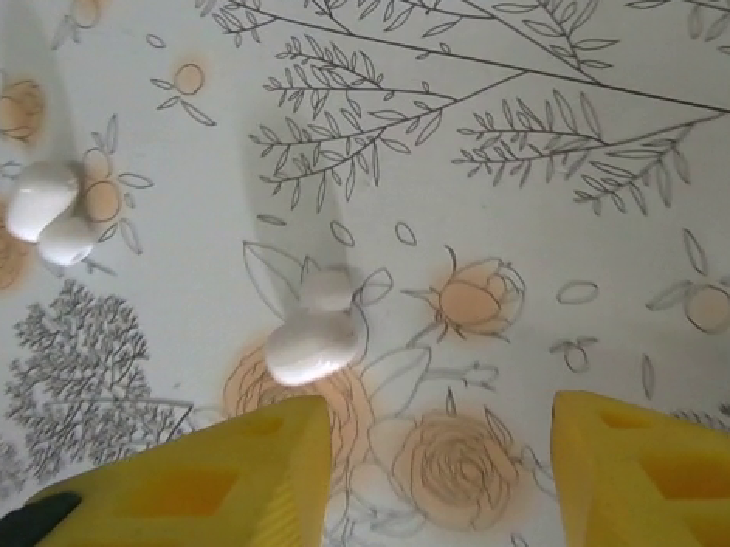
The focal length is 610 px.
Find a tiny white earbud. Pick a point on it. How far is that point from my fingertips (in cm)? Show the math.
Where the fingertips would meet: at (441, 423), depth ~ 9.3 cm
Tiny white earbud: at (48, 186), depth ~ 15.4 cm
Forward = object depth - fingertip depth = 15.4 - 9.3 = 6.1 cm
Right of the fingertips ~ -10.0 cm
Down from the fingertips ~ -3.7 cm
Straight-line distance = sqrt(forward**2 + right**2 + down**2) = sqrt(6.1**2 + (-10.0)**2 + (-3.7)**2) = 12.3 cm
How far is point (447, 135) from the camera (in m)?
0.13
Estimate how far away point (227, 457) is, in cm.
7.1
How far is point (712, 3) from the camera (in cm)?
11.8
